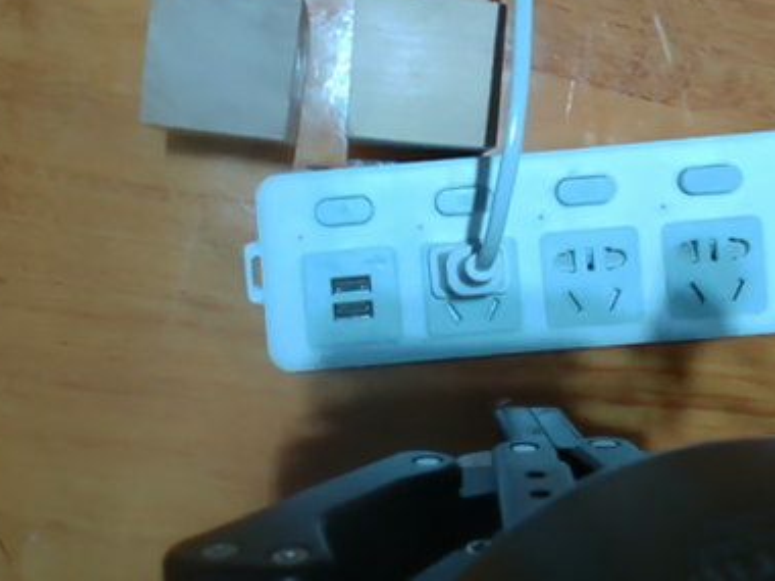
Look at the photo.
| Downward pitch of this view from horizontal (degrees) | 85 |
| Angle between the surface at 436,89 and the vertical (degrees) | 87 |
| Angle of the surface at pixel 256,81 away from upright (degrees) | 87 |
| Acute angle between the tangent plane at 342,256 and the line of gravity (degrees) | 88 |
